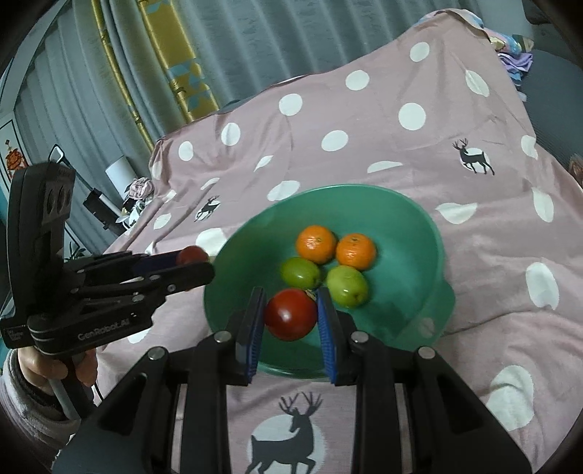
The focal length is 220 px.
> What depth would a depth sensor at the camera report for the red tomato at (290, 316)? [inches] Return JSON.
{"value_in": 4.3}
> I'm curious how wide the red tomato at (290, 316) is. [inches] Return JSON.
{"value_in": 1.1}
> What's the 3D distance the cloth at (383, 119) to the red tomato at (290, 316)? [inches] Return JSON.
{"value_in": 20.3}
